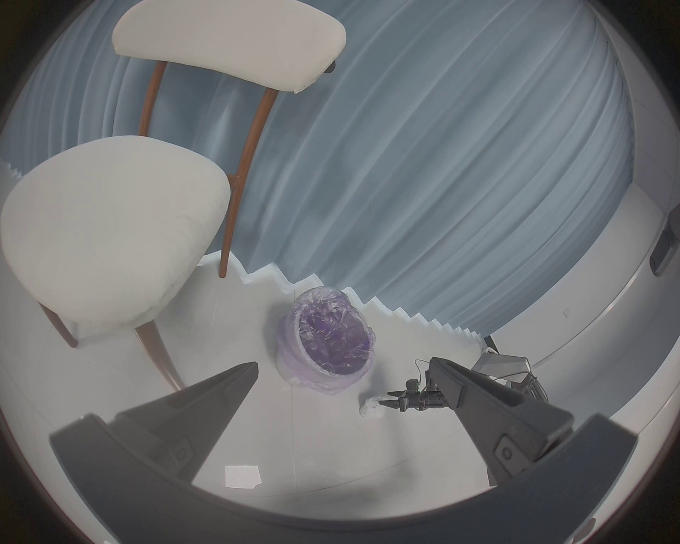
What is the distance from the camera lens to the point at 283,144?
1.345 feet

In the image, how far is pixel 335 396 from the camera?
1.897ft

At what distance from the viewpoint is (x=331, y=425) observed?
1.621 feet

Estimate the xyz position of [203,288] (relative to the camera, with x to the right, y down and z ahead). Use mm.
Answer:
(-497, 58, 574)

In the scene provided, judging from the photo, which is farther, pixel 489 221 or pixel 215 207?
pixel 489 221

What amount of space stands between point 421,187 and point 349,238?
32.9cm

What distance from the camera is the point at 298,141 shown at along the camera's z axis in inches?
15.61

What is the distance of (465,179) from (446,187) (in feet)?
0.265

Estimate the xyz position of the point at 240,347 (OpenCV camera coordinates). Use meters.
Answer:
(-0.320, 0.243, 0.523)

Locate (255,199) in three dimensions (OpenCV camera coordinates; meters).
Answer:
(-0.270, -0.232, 0.530)

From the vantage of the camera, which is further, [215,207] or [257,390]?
[257,390]

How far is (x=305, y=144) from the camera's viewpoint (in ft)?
1.319

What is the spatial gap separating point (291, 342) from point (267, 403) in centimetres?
25.3

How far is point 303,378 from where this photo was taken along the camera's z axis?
16.62 inches

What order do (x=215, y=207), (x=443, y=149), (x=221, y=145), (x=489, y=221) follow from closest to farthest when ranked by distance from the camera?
(x=215, y=207)
(x=221, y=145)
(x=443, y=149)
(x=489, y=221)

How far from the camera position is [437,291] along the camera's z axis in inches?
38.68

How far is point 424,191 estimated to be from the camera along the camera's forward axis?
1.692 feet

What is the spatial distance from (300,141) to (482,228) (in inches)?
30.32

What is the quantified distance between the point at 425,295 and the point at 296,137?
3.252 feet

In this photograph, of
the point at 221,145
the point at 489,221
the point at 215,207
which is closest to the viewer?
the point at 215,207

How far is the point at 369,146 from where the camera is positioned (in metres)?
0.434

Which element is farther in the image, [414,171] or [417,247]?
[417,247]

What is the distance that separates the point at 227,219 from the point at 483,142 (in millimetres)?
887
